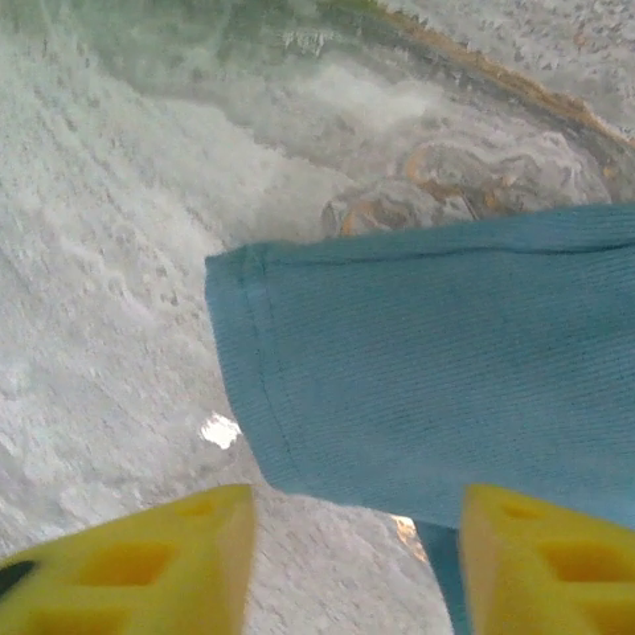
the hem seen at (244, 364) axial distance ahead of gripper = 0.065 m
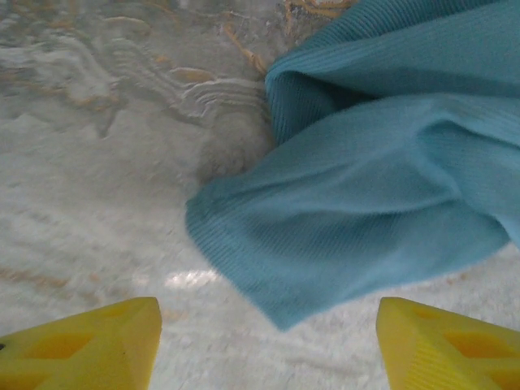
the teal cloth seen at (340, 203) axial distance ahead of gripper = 0.037 m
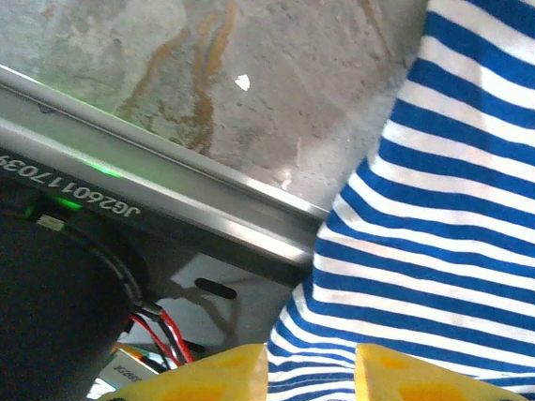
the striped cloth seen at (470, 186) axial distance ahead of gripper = 0.034 m
